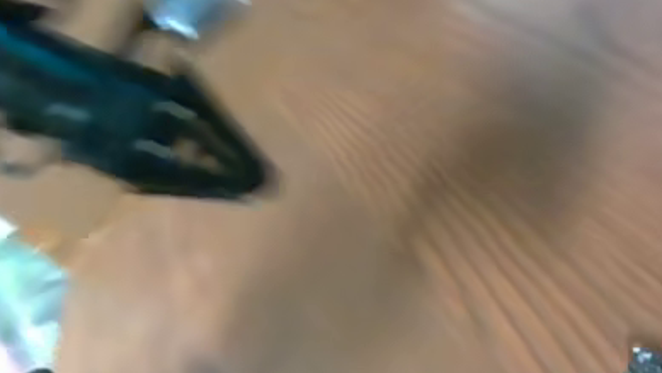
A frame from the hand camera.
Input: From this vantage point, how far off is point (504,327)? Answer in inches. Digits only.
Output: 12.5
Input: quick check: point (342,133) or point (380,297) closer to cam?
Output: point (380,297)
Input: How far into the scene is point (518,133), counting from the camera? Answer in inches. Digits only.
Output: 16.3
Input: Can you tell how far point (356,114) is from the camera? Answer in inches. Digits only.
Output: 23.5
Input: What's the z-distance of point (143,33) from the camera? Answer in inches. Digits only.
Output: 12.0
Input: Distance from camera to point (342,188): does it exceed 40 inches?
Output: Nope.
